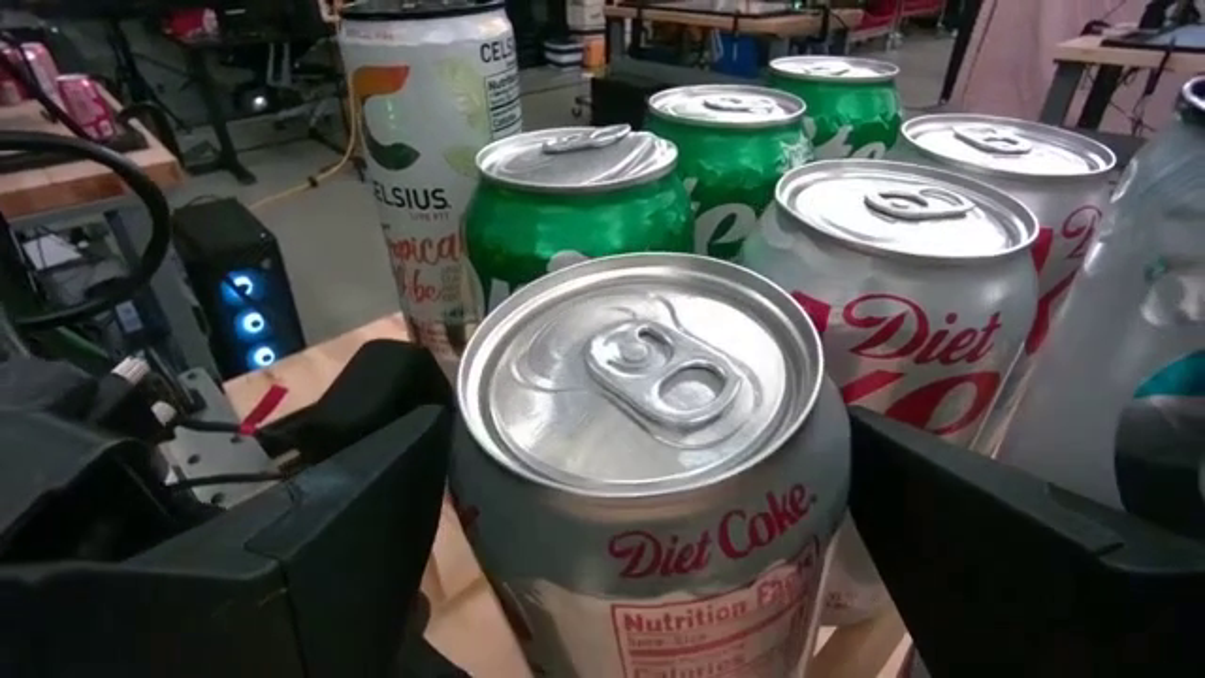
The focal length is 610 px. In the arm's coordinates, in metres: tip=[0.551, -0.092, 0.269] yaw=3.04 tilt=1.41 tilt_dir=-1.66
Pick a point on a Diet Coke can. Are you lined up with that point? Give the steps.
Diet Coke can: at (650, 452)
Going straight down, the gripper lands at: (657, 437)
Gap right in the image ≈ -0.003 m
Gap up in the image ≈ -0.024 m
Image right, in the arm's axes = (cos(yaw), sin(yaw)) = (cos(3.04), sin(3.04)) = (-0.995, 0.101)
Image up, in the arm's axes = (-sin(yaw), cos(yaw)) = (-0.101, -0.995)
Move = gap right × image right + gap up × image up = -0.003 × (-0.995, 0.101) + (-0.024) × (-0.101, -0.995) = (0.005, 0.024) m
New position = tip + move = (0.551, -0.092) + (0.005, 0.024) = (0.556, -0.068) m
Distance to move = √(0.005² + 0.024²) = 0.025 m
Lined up (within 0.02 m)? 0.025 ≥ 0.02, so no
